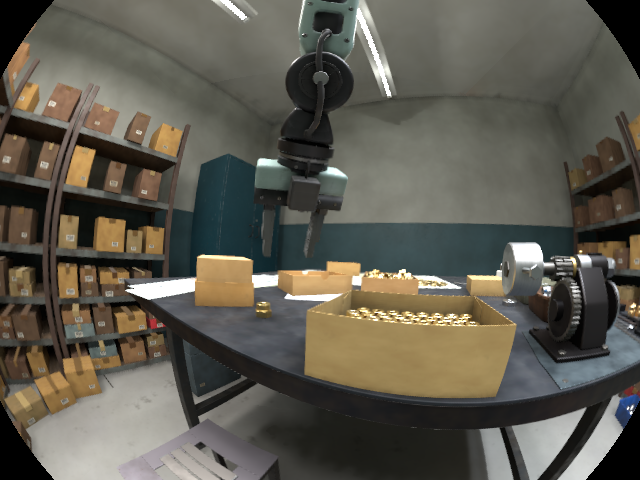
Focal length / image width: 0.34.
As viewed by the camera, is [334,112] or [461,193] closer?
[461,193]

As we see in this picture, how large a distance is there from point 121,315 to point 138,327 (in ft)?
0.47

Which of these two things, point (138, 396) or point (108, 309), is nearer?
point (138, 396)

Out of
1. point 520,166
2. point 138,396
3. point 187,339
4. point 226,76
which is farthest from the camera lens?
point 226,76

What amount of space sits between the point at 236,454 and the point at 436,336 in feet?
1.64

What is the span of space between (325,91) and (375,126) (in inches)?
92.77

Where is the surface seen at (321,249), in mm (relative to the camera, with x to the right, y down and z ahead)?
(16, 103, 2332)

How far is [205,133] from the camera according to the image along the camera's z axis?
186.4 cm

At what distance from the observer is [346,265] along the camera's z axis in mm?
1172

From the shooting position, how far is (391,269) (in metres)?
1.99

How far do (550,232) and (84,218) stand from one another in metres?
4.00

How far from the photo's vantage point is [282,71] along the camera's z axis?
1.73m

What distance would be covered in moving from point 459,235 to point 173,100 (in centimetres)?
302.4

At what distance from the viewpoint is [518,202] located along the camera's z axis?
144.6 centimetres

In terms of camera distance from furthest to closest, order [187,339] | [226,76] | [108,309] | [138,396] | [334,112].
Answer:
[334,112] → [226,76] → [108,309] → [138,396] → [187,339]

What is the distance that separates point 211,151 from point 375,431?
266.9cm

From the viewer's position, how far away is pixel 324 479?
1.481ft

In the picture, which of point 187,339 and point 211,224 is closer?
point 187,339

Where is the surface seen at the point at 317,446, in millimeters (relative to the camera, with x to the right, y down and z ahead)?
(-11, 920, 648)

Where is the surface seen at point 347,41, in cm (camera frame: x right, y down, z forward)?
(2.9, -20.8, 15.7)

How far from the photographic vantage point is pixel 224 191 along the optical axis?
1.68 m

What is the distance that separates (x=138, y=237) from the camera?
40.92 inches

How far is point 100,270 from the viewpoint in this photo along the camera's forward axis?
2.704 feet
